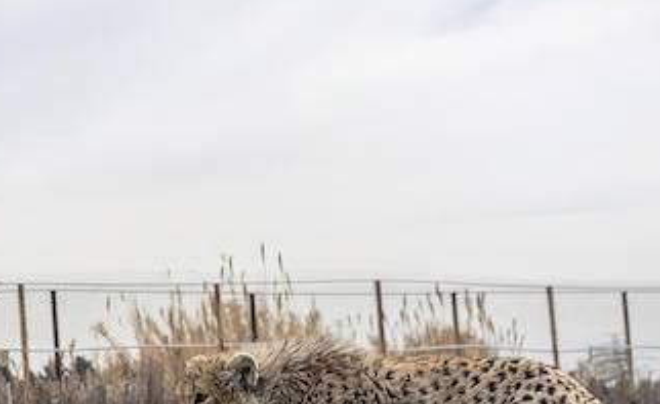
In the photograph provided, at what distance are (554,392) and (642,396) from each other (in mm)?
12452

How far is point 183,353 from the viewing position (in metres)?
15.4

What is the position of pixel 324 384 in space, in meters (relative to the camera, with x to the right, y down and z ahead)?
(-0.02, 0.60, 5.69)

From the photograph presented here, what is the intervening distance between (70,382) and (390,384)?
9262 millimetres

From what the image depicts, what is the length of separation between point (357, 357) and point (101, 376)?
9.60m

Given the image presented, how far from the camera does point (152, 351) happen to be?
15.3 meters

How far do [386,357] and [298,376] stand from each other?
31cm

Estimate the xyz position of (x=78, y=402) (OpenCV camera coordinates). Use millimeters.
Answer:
(-2083, 1666, 14405)

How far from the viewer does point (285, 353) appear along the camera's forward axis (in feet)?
19.3

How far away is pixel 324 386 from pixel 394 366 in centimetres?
25

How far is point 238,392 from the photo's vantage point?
18.8 feet

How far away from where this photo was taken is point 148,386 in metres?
14.9

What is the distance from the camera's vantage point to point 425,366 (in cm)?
567

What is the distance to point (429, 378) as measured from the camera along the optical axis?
18.2 ft

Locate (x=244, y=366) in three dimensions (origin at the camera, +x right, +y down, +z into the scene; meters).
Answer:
(-0.28, 0.54, 5.72)

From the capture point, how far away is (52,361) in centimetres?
1475

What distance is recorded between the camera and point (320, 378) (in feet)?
18.8
